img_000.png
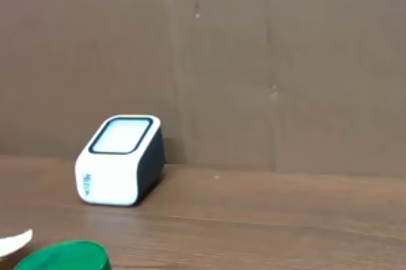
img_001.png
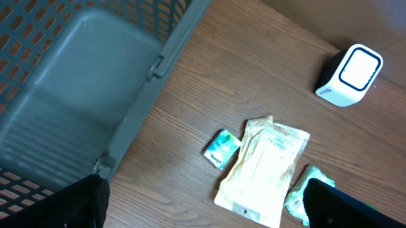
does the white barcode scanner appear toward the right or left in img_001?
right
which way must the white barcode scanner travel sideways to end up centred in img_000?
right
